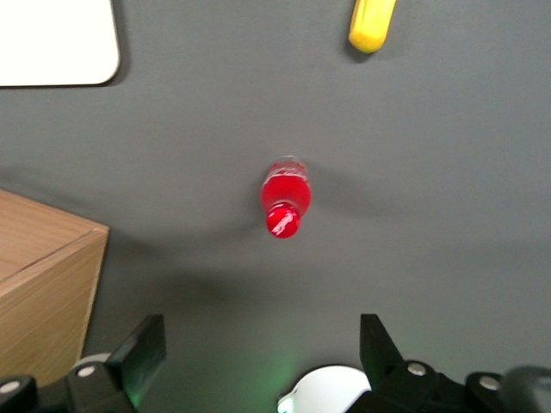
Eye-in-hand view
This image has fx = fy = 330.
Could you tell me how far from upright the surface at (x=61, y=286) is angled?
Roughly 2°
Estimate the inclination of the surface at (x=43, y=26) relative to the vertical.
Roughly 89°
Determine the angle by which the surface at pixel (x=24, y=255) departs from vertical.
Roughly 1°
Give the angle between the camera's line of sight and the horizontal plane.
Roughly 73°
